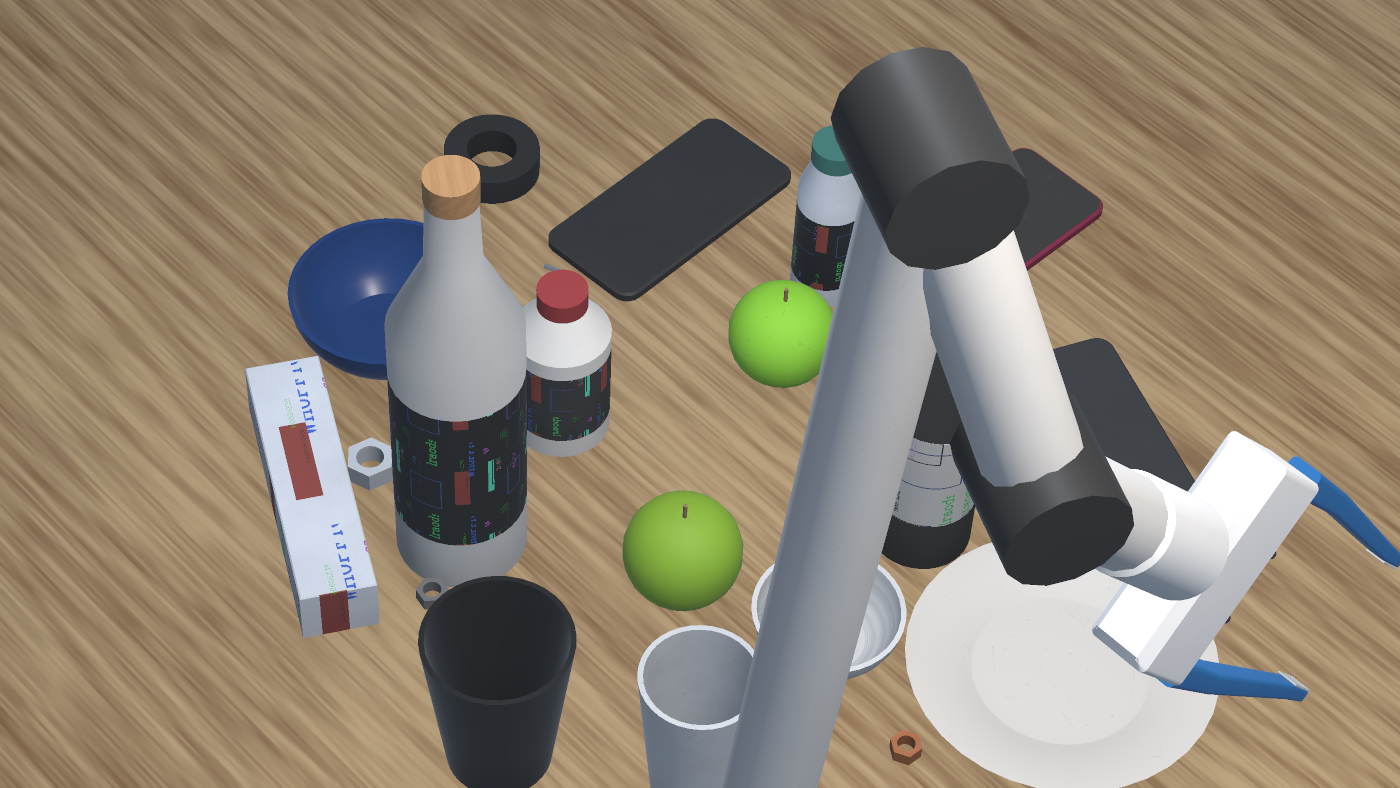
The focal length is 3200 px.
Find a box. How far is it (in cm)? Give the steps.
Pixel: (312, 497)
Endpoints: (272, 505), (351, 486)
Size in pixels = √((351 - 272)² + (505 - 486)²) = 81 px
Real size ≈ 4.7 cm
Depth = focal length × real size / size in pixels = 3200 × 4.7 / 81 = 185.7 cm
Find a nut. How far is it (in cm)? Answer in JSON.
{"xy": [370, 453], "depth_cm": 189.1}
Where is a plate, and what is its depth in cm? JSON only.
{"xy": [1042, 680], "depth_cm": 180.8}
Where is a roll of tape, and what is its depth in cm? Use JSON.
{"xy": [503, 141], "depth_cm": 205.5}
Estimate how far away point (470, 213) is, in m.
1.638
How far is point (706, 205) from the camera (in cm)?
202.9
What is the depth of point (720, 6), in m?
2.159
